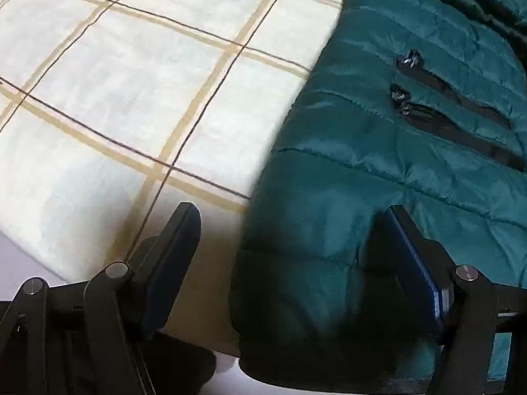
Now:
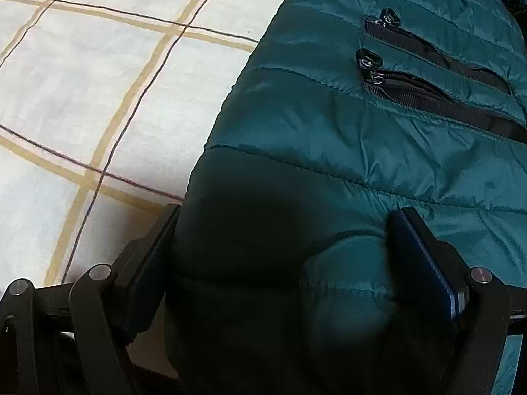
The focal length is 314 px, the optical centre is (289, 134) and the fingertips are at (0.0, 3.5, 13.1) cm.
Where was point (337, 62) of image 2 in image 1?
[375, 92]
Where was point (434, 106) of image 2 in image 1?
[449, 134]
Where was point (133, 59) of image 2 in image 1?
[195, 69]
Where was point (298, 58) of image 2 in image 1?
[345, 86]
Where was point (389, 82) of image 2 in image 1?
[414, 113]
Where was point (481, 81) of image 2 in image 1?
[487, 117]
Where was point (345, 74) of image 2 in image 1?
[381, 103]
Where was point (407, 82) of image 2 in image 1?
[428, 114]
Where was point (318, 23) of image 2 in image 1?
[360, 58]
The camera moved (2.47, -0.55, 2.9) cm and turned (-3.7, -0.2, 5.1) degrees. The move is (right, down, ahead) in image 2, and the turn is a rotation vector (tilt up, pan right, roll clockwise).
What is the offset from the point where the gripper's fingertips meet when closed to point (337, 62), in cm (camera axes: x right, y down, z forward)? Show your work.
In image 1: (375, 92)
Lens distortion: too large to triangulate
Depth by eye ≈ 14.1 cm
Right of the camera = (x - centre x) * depth / focal length = (337 - 289) * 14.1 / 314 = 2.2 cm
Down from the camera = (y - centre y) * depth / focal length = (62 - 134) * 14.1 / 314 = -3.2 cm
From the fingertips = (right, down, depth) - fingertips = (2.2, -3.2, 14.1) - (0.0, 3.5, 13.1) = (2.2, -6.7, 1.0) cm
Between the fingers? no
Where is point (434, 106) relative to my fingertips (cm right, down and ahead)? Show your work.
In image 1: (449, 134)
Lens distortion: too large to triangulate
Depth by eye ≈ 14.1 cm
Right of the camera ≈ 7.1 cm
Down from the camera ≈ -1.4 cm
From the fingertips = (right, down, depth) - fingertips = (7.1, -1.4, 14.1) - (0.0, 3.5, 13.1) = (7.1, -4.9, 1.0) cm
Between the fingers? no
